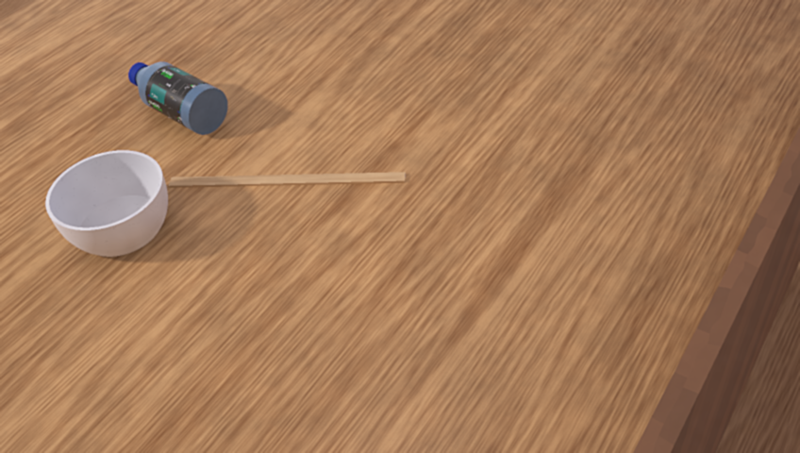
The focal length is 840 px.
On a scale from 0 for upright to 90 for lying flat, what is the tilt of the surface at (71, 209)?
19°
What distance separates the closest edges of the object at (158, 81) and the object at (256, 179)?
6.5 cm
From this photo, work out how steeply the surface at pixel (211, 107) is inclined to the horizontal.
90°
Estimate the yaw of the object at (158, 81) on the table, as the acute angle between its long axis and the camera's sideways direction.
40°
